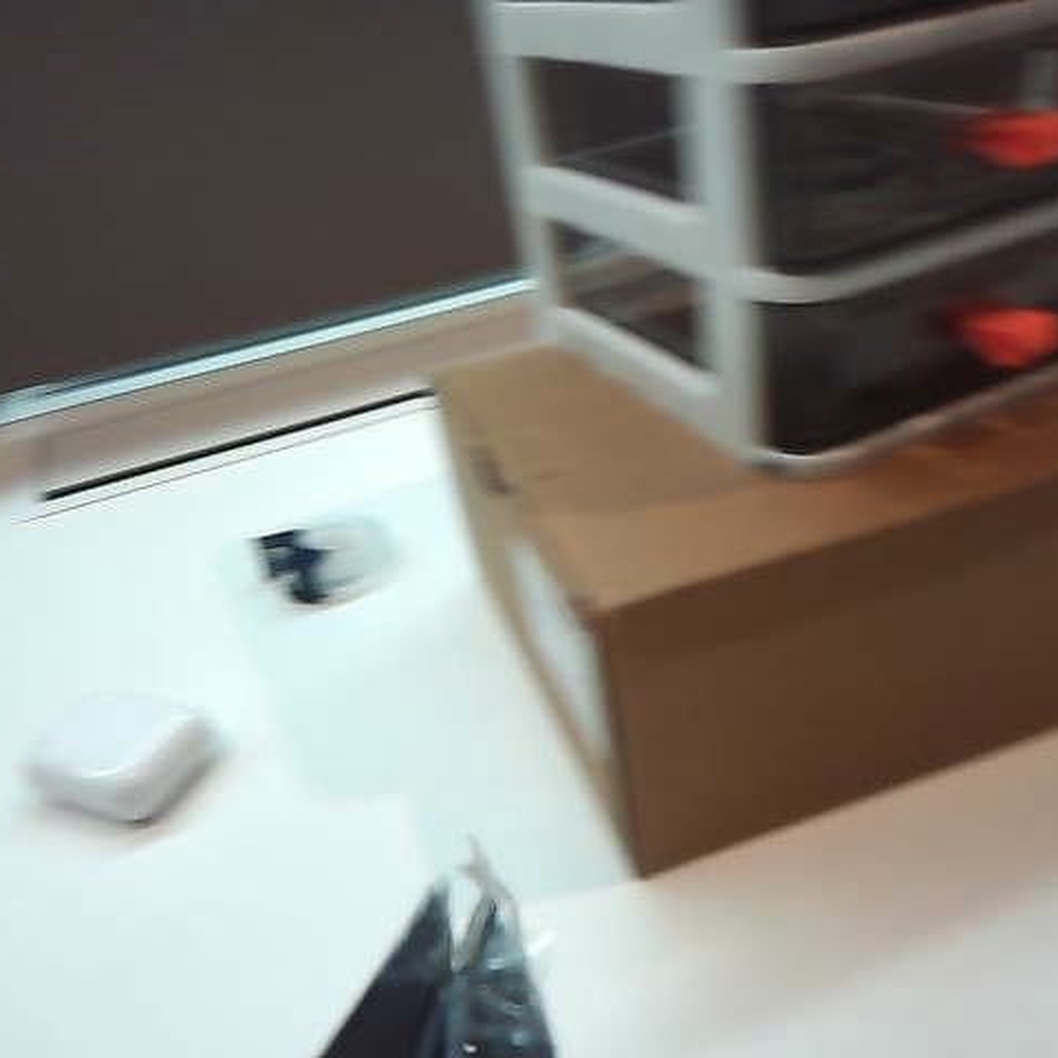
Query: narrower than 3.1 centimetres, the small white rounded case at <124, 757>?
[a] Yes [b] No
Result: b
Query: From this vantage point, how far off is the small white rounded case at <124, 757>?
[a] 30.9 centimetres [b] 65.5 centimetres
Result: a
